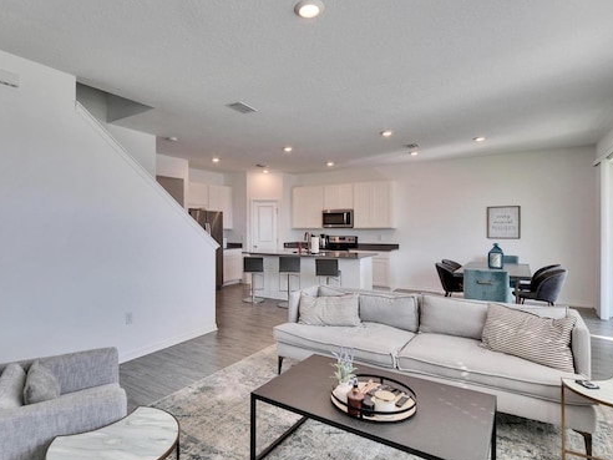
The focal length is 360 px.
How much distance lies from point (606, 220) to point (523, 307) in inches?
146

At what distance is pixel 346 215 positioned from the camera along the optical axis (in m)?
8.32

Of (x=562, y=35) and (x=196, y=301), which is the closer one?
(x=562, y=35)

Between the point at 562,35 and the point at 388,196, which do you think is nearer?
the point at 562,35

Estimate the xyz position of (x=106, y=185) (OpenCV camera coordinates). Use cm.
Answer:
(-202, -45, 343)

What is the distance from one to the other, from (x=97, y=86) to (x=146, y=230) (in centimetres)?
152

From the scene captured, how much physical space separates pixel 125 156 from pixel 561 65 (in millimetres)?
4065

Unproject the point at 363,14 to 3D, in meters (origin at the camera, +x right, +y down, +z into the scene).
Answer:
(0.35, -1.38, 2.32)

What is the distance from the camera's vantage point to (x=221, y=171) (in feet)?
28.0

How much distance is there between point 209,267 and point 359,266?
99.3 inches

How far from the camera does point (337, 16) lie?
91.8 inches

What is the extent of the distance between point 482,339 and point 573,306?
477cm

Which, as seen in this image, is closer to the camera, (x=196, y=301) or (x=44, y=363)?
(x=44, y=363)

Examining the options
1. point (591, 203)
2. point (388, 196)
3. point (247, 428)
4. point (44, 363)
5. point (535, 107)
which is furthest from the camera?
point (388, 196)

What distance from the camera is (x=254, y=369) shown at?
3.47 metres

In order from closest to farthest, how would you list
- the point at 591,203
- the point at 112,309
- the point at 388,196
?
the point at 112,309, the point at 591,203, the point at 388,196

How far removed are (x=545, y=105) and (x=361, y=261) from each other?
10.5 feet

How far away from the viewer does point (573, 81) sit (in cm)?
357

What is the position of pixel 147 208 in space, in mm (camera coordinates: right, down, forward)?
(-1784, -238, 3859)

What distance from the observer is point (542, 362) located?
2586 millimetres

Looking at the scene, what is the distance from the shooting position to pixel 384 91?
3.67m

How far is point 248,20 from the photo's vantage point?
2.32 m

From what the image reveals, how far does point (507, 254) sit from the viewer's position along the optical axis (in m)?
7.04
